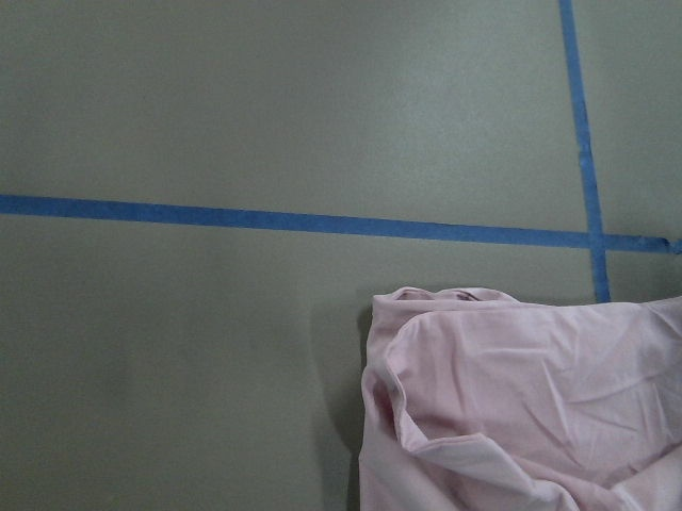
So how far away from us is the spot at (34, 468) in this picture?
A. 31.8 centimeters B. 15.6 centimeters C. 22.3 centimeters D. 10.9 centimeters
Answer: C.
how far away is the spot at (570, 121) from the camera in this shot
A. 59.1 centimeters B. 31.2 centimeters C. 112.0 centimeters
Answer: B.
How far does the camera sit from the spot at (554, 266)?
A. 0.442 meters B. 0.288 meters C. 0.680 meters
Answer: B.
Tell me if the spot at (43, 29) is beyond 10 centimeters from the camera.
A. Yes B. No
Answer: A.
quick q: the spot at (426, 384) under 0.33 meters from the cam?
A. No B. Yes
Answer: B.
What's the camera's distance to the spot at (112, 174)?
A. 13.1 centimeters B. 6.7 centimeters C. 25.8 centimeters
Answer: C.
